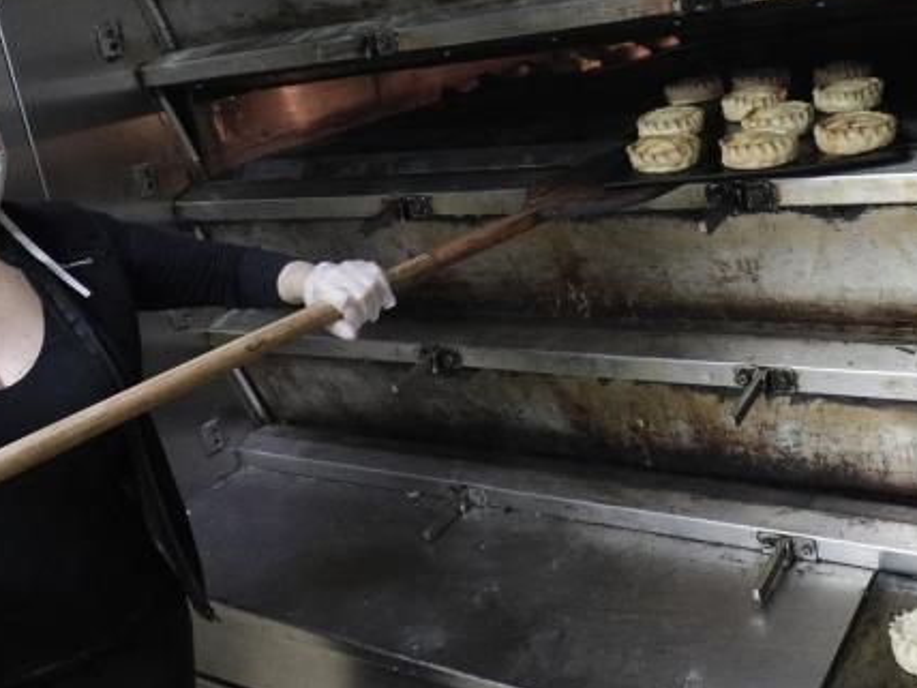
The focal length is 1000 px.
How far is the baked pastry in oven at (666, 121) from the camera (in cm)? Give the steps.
Endpoints: (636, 122), (706, 118)
Real size ≈ 13.3 cm
Size in the image = √((706 - 636)² + (122 - 118)²) = 70 px
Distance = focal length × real size / size in the image = 1000 × 13.3 / 70 = 190.0 cm
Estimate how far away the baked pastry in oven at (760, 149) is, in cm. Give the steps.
Endpoints: (719, 151), (799, 151)
Real size ≈ 14.3 cm
Size in the image = 799 - 719 = 80 px
Distance = focal length × real size / size in the image = 1000 × 14.3 / 80 = 178.8 cm
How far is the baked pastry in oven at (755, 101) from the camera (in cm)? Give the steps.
Endpoints: (723, 118), (785, 90)
Real size ≈ 13.1 cm
Size in the image = √((785 - 723)² + (118 - 90)²) = 68 px
Distance = focal length × real size / size in the image = 1000 × 13.1 / 68 = 192.6 cm
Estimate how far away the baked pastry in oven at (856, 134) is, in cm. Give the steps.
Endpoints: (813, 138), (899, 131)
Real size ≈ 14.6 cm
Size in the image = √((899 - 813)² + (138 - 131)²) = 86 px
Distance = focal length × real size / size in the image = 1000 × 14.6 / 86 = 169.8 cm
